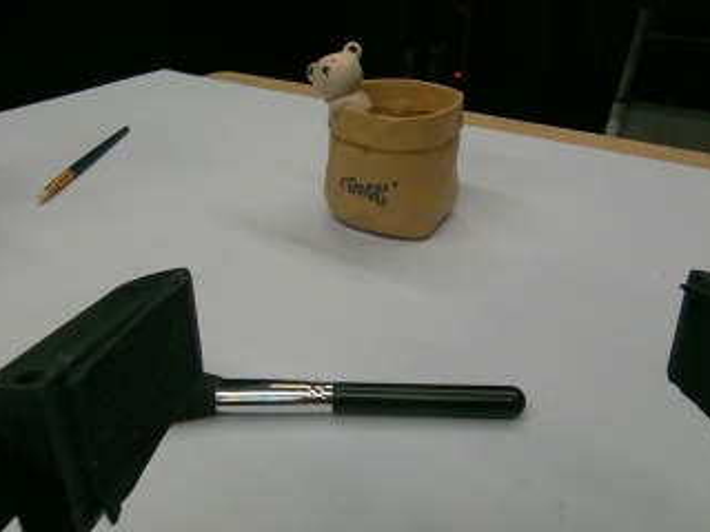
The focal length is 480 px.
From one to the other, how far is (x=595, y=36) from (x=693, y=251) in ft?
5.088

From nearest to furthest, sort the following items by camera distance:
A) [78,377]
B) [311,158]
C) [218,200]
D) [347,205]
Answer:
[78,377], [347,205], [218,200], [311,158]

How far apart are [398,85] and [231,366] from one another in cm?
19.7

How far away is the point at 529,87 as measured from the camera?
1719mm

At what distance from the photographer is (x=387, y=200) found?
0.275 meters

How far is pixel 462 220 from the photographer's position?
0.308 m

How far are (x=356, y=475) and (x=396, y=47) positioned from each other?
1609 mm

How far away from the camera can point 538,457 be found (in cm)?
16.8

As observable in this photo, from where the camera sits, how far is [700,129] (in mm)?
1370

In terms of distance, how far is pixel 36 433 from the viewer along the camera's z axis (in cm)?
5.5

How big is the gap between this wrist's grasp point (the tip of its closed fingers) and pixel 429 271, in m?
0.156

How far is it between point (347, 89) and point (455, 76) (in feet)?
6.450

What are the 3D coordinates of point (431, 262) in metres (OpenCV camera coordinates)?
(0.044, -0.002, 0.271)

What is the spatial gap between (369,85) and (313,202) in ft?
0.291

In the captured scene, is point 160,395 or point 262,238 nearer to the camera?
point 160,395

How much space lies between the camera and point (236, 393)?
191 mm

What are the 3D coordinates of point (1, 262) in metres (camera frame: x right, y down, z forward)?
(-0.209, -0.002, 0.300)

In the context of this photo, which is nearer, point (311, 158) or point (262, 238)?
point (262, 238)

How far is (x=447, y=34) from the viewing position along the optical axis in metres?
1.955

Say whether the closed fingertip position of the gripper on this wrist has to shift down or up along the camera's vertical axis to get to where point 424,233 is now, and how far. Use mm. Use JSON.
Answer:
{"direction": "up", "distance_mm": 26}

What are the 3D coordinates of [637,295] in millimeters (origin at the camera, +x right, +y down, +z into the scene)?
(144, 15, 235)

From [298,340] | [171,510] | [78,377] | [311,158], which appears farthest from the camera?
[311,158]

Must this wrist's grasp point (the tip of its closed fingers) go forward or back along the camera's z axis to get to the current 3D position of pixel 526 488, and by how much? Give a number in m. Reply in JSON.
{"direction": "forward", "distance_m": 0.047}

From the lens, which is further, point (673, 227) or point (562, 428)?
point (673, 227)

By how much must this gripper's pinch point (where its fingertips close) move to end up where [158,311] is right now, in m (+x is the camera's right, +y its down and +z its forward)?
(-0.046, 0.000, -0.037)

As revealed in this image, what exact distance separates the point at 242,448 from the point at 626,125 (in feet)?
5.554

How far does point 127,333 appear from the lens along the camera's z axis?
6.7 cm
